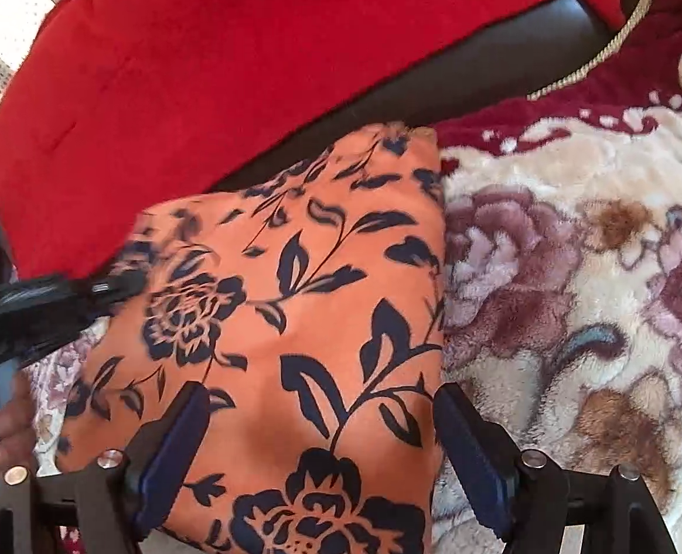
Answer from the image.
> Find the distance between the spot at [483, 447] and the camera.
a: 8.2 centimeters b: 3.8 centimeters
a
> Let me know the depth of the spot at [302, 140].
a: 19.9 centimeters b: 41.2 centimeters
b
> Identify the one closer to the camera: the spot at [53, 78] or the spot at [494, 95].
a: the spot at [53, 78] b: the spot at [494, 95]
b
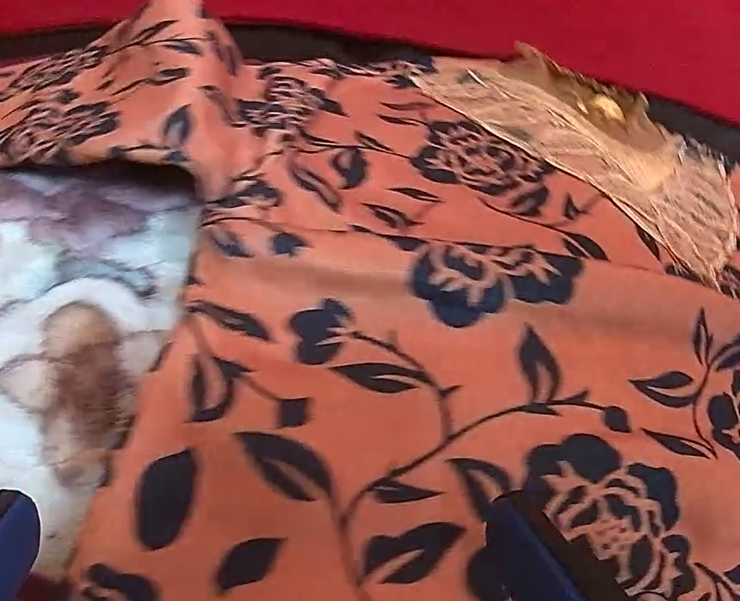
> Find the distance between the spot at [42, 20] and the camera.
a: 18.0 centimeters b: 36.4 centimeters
b
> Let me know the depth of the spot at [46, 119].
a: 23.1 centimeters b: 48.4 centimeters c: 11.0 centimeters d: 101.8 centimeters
a
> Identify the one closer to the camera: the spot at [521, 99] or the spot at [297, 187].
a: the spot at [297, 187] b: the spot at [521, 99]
a
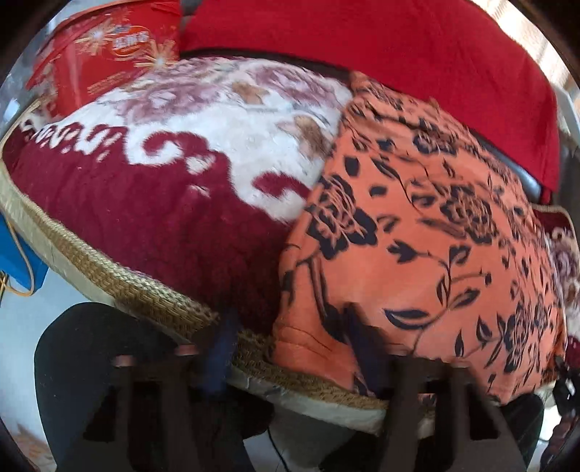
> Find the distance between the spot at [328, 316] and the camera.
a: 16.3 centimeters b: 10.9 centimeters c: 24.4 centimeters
b
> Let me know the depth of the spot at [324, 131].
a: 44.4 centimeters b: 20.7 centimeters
b
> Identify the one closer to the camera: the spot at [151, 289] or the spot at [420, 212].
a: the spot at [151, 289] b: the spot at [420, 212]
a
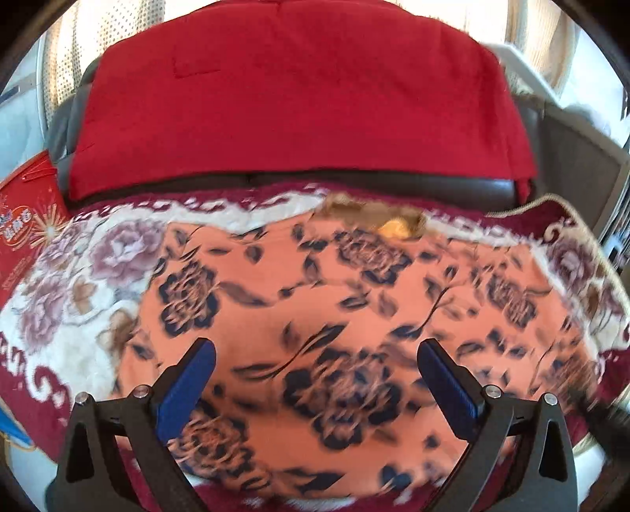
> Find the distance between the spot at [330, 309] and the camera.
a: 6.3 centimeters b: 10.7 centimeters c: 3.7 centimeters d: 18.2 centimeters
d
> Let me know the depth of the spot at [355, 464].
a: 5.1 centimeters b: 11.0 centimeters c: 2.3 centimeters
b
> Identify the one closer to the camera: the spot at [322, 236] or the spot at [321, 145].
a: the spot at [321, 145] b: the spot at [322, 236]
b
